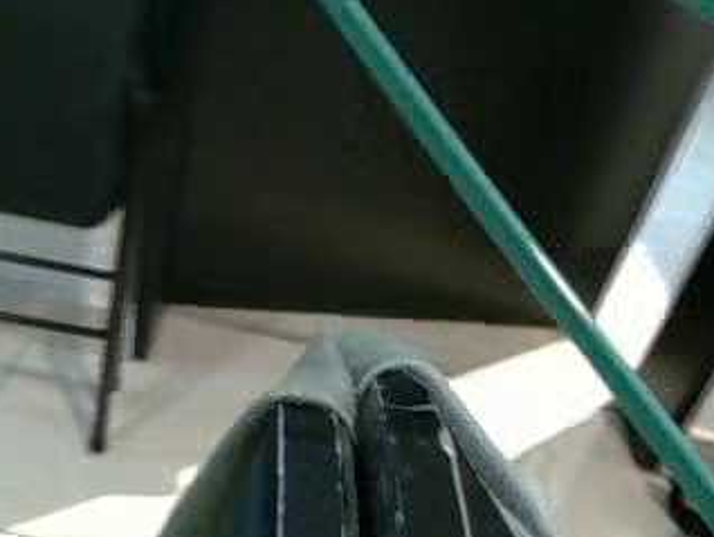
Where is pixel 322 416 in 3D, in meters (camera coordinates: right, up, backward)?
(-0.004, -0.015, -0.090)

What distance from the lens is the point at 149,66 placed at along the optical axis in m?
0.988

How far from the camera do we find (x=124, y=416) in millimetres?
1231

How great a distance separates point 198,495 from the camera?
0.116m

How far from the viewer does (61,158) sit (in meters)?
0.991

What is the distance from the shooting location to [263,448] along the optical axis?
86mm

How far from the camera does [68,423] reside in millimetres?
1192

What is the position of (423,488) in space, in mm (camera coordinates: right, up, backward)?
(6, -19, -80)

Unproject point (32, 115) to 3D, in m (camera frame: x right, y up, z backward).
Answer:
(-0.353, 0.166, -0.971)

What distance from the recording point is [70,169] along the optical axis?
997mm

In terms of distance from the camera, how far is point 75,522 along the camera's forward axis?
3.476 feet

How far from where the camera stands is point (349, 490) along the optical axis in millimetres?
82
